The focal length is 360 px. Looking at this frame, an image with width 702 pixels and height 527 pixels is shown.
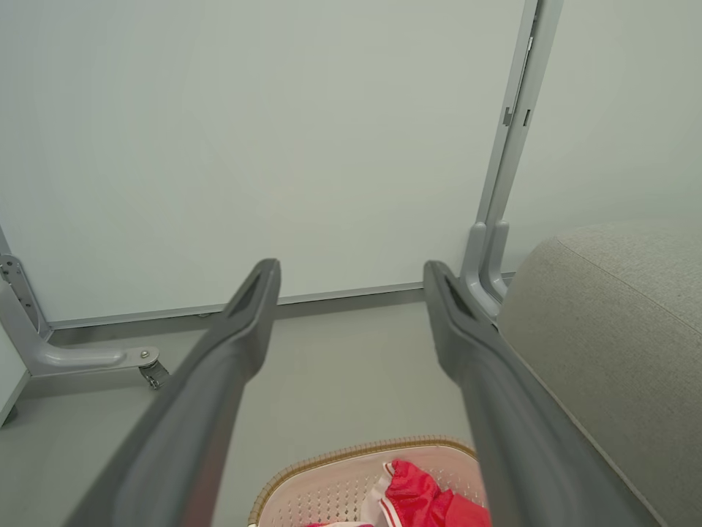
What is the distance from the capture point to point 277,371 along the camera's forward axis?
73.3 centimetres

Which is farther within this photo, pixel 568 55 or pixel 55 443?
pixel 568 55

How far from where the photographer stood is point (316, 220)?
743 millimetres

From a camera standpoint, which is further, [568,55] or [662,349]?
[568,55]

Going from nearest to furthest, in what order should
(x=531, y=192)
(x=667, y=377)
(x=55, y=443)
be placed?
(x=667, y=377) → (x=55, y=443) → (x=531, y=192)

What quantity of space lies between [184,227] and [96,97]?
252mm

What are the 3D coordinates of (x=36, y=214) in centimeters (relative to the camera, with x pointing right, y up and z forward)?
(-54.4, 8.5, 58.4)

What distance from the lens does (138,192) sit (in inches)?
24.24

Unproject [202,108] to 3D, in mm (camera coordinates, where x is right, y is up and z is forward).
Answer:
(-248, 259, 580)

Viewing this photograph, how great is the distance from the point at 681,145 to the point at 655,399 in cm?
84.5

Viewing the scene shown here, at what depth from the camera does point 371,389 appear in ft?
2.337

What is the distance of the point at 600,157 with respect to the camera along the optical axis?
86.4cm

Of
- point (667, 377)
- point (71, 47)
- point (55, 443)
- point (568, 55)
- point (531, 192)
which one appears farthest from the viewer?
point (531, 192)

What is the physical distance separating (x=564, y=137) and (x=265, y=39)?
2.231 ft

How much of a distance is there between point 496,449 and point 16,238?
0.817m

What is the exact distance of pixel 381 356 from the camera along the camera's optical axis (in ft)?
2.580

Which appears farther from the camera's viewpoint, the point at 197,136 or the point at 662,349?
the point at 197,136

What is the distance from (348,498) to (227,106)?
24.44 inches

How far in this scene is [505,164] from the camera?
2.654ft

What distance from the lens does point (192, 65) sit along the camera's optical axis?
0.544 meters

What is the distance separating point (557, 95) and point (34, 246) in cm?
107.3

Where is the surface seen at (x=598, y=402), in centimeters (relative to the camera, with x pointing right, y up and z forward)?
(34.4, -19.3, 50.1)

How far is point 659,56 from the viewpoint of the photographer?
0.765 m
